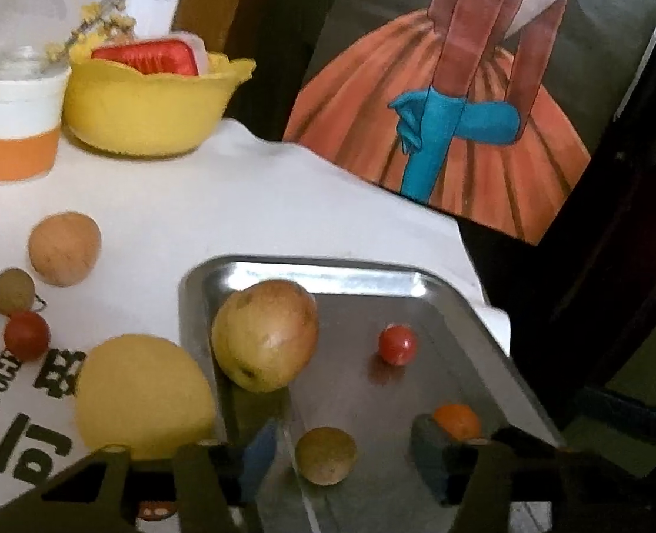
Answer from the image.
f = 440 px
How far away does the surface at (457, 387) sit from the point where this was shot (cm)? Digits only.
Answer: 26.3
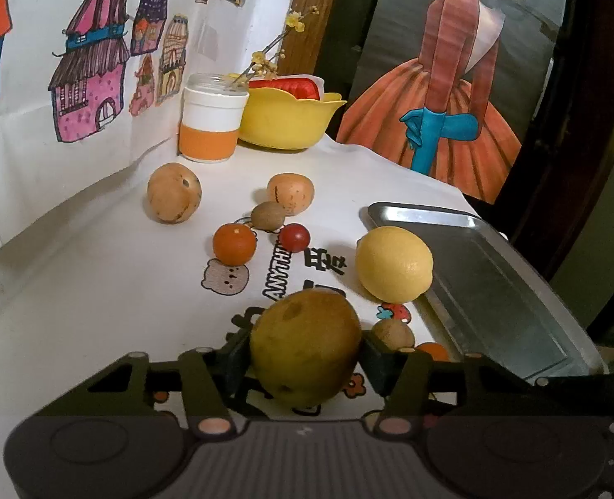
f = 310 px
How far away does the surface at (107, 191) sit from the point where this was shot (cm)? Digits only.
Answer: 23.2
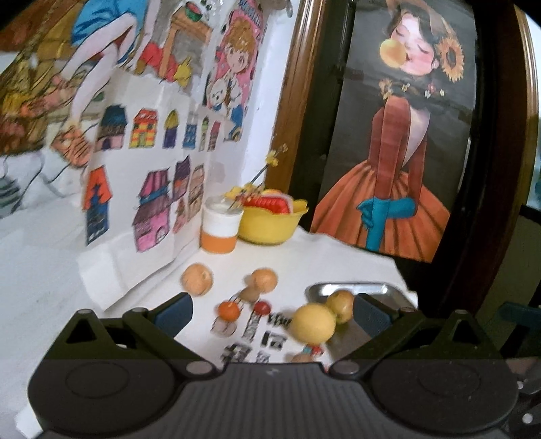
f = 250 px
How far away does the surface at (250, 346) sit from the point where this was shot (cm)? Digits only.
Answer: 30.1
